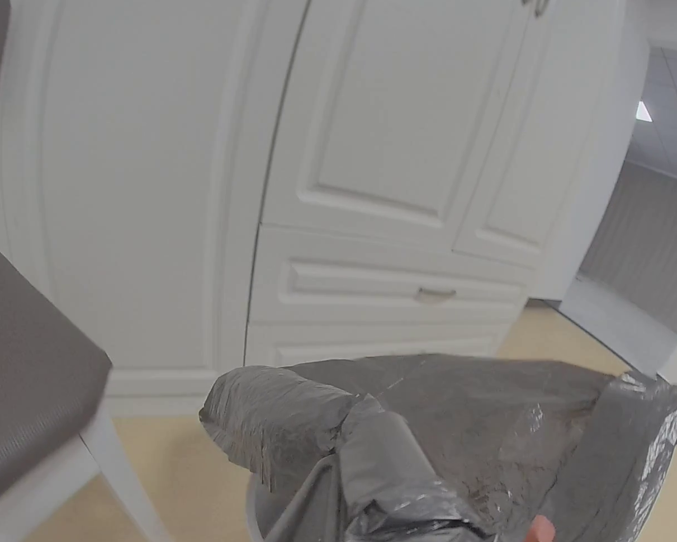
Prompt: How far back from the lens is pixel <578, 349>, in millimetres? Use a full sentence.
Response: In camera coordinates, pixel <578, 349> has a depth of 1433 mm.

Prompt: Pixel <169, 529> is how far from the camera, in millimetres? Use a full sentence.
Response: Along the camera's viewing axis, pixel <169, 529> is 325 mm out.

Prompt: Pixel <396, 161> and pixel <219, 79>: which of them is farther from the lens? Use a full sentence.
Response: Of pixel <396, 161> and pixel <219, 79>, the one farther from the camera is pixel <396, 161>.

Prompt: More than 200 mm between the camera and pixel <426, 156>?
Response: yes

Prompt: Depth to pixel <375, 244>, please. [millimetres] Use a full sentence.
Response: Seen from the camera, pixel <375, 244> lies at a depth of 523 mm.

